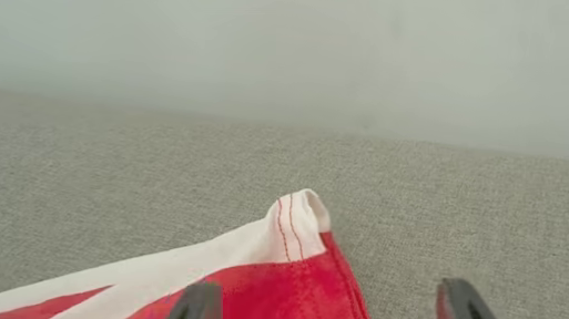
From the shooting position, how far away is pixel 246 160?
312 millimetres

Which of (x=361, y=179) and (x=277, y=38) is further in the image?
(x=277, y=38)

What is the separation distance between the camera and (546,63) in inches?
14.72

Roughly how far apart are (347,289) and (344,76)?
0.834ft

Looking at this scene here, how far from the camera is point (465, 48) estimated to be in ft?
1.28

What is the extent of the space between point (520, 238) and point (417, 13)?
0.20 meters

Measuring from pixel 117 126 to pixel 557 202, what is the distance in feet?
0.85

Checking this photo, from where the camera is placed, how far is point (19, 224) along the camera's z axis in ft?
0.91

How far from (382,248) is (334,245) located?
25 mm

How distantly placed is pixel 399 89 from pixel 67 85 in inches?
12.71

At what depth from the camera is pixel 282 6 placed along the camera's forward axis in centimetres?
42.8

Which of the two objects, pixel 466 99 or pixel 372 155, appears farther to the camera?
pixel 466 99

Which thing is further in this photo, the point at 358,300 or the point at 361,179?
the point at 361,179

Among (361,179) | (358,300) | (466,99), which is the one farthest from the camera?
(466,99)

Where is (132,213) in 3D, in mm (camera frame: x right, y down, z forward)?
(-74, 27, 277)

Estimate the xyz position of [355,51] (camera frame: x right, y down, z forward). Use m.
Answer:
(0.054, -0.080, 0.425)

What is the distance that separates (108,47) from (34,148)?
198 mm

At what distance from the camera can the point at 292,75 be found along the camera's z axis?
459 mm

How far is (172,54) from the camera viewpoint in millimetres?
492

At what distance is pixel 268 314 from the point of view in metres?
0.20

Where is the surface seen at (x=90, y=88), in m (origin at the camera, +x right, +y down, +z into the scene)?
(-0.180, -0.064, 0.549)

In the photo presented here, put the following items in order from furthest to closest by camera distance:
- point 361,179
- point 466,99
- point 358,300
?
point 466,99
point 361,179
point 358,300

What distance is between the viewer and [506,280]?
0.726 ft
